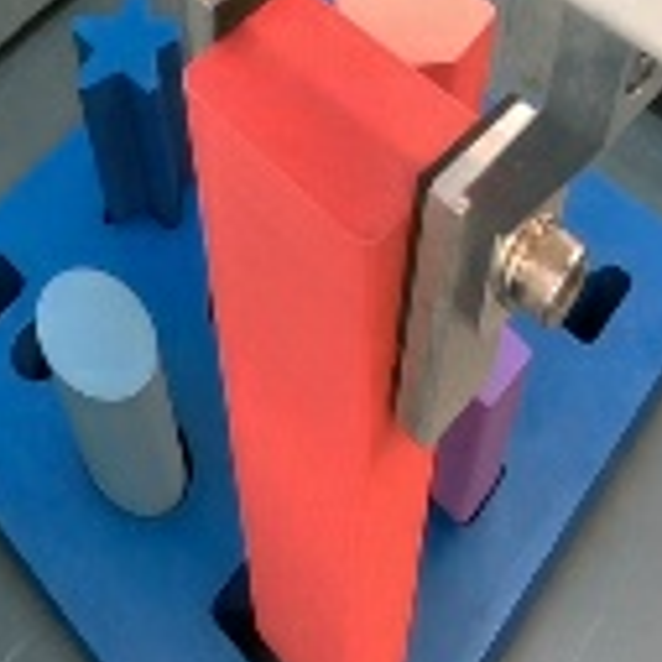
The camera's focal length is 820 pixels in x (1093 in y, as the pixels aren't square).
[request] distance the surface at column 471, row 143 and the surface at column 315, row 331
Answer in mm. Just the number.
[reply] 34
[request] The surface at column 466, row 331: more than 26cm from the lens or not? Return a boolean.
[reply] False
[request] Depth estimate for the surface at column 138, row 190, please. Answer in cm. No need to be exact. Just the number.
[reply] 32
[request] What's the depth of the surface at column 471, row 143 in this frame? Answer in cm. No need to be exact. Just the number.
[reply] 12
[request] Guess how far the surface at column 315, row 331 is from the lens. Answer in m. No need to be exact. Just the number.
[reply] 0.14
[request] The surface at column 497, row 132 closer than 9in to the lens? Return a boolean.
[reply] True
